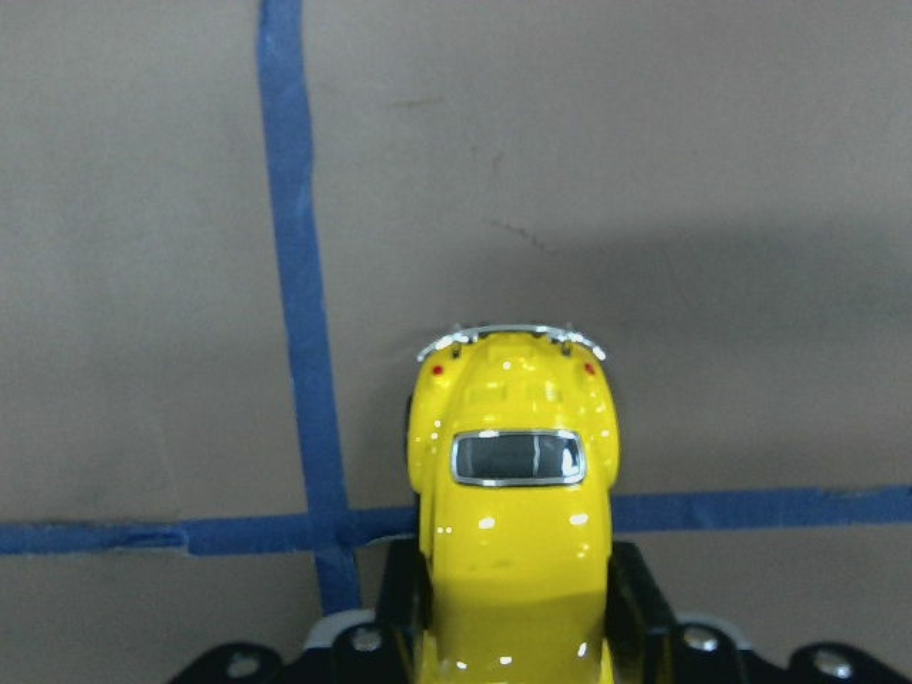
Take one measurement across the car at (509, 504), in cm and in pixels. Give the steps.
True size ≈ 3.7 cm
Edges: (419, 504), (609, 504)
Apparent size = 609 − 419 = 190 px
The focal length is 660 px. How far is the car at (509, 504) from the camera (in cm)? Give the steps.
Distance from the camera = focal length × true size ÷ apparent size = 660 × 3.7 ÷ 190 = 12.9 cm
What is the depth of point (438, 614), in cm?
12.7
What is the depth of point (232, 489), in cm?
16.8
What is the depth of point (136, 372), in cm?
16.3
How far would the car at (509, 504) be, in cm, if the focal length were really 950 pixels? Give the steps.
Distance from the camera = focal length × true size ÷ apparent size = 950 × 3.7 ÷ 190 = 18.5 cm
